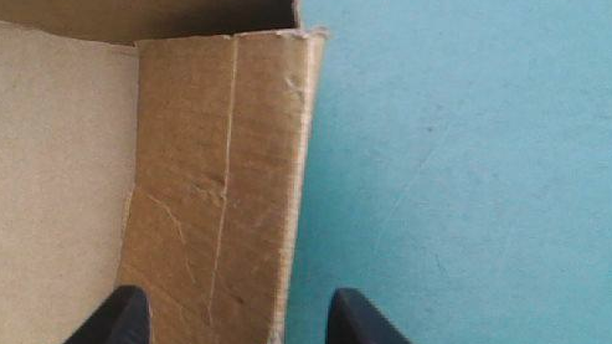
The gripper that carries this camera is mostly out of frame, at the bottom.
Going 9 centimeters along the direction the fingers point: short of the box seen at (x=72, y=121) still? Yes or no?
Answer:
Yes.
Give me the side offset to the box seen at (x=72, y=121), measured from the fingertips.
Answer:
Left 2.7 inches.
